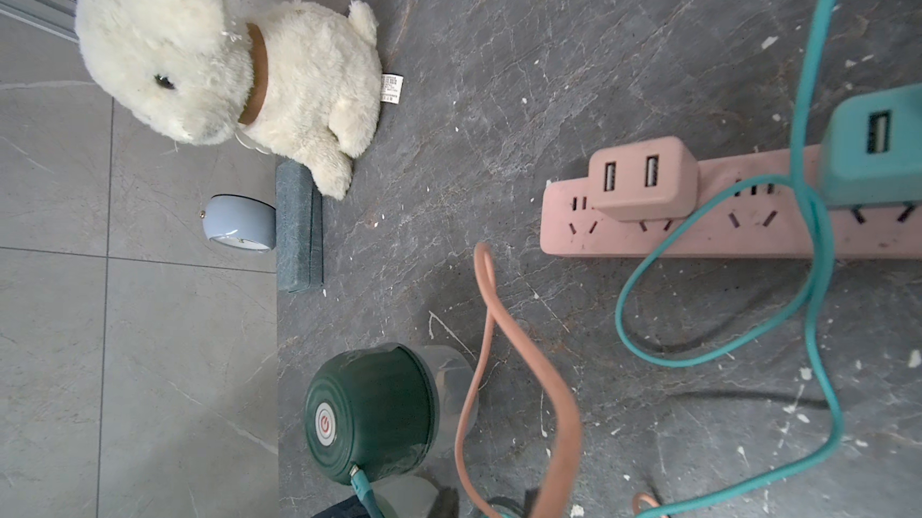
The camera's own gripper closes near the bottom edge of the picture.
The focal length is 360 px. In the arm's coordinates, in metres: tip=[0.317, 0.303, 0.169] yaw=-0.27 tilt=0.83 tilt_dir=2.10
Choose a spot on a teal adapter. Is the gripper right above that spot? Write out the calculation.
Teal adapter: at (914, 142)
Where the gripper would land: (659, 408)
Offset right in the image ~ 0.094 m
Offset up in the image ~ 0.096 m
Image right, in the arm's axes = (cos(yaw), sin(yaw)) = (cos(-0.27), sin(-0.27)) = (0.964, -0.267)
Image up, in the arm's axes = (-sin(yaw), cos(yaw)) = (0.267, 0.964)
Move = offset right * image right + offset up * image up = 0.094 * (0.964, -0.267) + 0.096 * (0.267, 0.964) = (0.116, 0.067) m
Target = tip + move = (0.317, 0.303) + (0.116, 0.067) = (0.433, 0.370) m
Distance to move = sqrt(0.116**2 + 0.067**2) = 0.134 m
Lined up (within 0.02 m)? 0.134 >= 0.02, so no
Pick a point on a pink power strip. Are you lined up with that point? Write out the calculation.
Pink power strip: at (910, 238)
Where the gripper would land: (659, 408)
Offset right in the image ~ 0.100 m
Offset up in the image ~ 0.077 m
Image right, in the arm's axes = (cos(yaw), sin(yaw)) = (cos(-0.27), sin(-0.27)) = (0.964, -0.267)
Image up, in the arm's axes = (-sin(yaw), cos(yaw)) = (0.267, 0.964)
Move = offset right * image right + offset up * image up = 0.100 * (0.964, -0.267) + 0.077 * (0.267, 0.964) = (0.117, 0.048) m
Target = tip + move = (0.317, 0.303) + (0.117, 0.048) = (0.434, 0.351) m
Distance to move = sqrt(0.117**2 + 0.048**2) = 0.126 m
Lined up (within 0.02 m)? 0.126 >= 0.02, so no
